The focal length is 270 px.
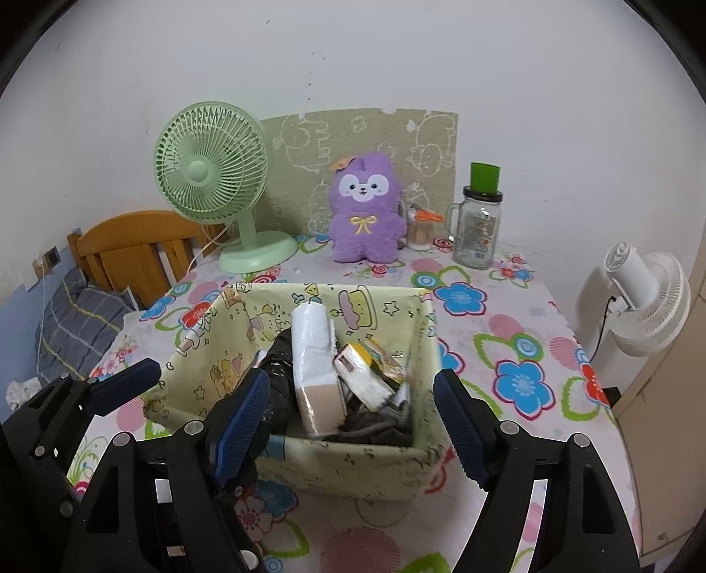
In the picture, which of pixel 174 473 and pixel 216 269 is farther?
pixel 216 269

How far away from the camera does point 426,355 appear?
0.177 meters

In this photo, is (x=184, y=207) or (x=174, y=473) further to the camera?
(x=184, y=207)

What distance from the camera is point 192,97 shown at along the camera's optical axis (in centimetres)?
43.4

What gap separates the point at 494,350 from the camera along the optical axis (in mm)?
292

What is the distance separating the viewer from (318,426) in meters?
0.162

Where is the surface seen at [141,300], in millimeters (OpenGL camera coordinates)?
(-797, 5, -813)

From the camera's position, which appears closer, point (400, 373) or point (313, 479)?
point (313, 479)

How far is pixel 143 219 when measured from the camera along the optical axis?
0.614m

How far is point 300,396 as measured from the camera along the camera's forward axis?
169 millimetres

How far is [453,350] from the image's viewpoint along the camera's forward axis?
300 mm

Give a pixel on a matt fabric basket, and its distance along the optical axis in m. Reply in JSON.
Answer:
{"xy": [353, 467], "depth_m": 0.119}

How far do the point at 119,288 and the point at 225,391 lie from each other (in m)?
1.008

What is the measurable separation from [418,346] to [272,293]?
14.1 centimetres

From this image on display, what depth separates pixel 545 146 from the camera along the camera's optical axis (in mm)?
405

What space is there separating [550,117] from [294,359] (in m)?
0.665

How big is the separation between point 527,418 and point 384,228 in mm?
366

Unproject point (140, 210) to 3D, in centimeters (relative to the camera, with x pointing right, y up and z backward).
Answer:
(-65.1, 28.3, -62.2)
